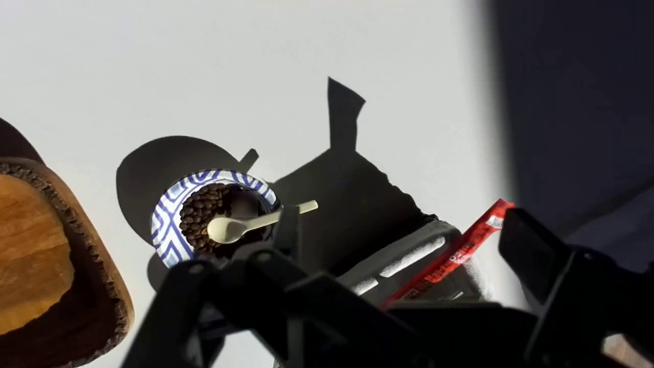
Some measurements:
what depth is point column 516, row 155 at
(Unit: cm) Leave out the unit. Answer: 46.8
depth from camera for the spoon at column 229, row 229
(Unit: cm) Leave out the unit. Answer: 44.8
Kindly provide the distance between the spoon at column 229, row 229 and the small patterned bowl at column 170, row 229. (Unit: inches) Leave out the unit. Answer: 2.6
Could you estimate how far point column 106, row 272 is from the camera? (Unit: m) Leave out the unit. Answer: 0.399
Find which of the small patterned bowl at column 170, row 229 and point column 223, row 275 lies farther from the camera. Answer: small patterned bowl at column 170, row 229
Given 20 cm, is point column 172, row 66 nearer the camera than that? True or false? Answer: false
